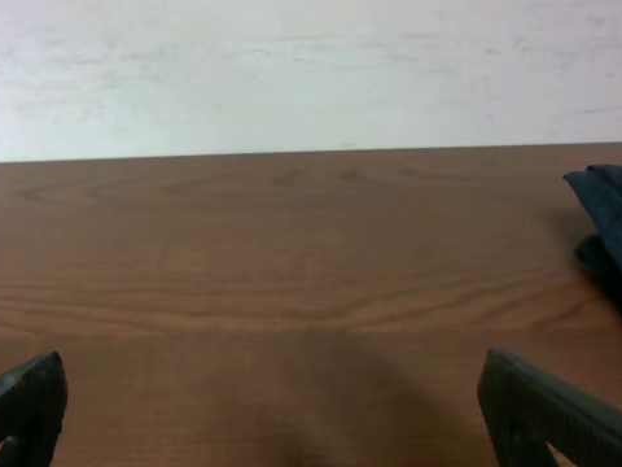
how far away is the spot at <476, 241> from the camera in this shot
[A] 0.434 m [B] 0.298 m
A
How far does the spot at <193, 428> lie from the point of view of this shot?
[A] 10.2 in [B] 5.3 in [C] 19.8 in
A
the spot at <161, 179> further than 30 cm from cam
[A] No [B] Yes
B
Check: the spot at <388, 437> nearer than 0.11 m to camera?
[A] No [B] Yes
A
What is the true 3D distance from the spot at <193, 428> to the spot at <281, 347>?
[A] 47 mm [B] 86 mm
B
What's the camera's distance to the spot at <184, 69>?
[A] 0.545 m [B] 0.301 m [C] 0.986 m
A
